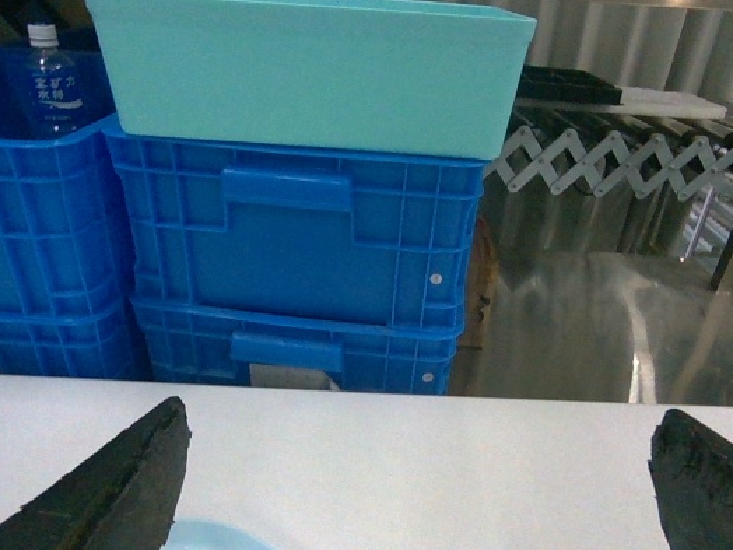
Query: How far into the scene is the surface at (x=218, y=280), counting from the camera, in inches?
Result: About 19.9 inches
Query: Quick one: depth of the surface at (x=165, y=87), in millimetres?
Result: About 420 millimetres
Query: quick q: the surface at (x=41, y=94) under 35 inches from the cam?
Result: Yes
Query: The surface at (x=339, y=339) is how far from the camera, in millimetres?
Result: About 519 millimetres
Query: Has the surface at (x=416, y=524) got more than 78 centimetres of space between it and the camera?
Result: No
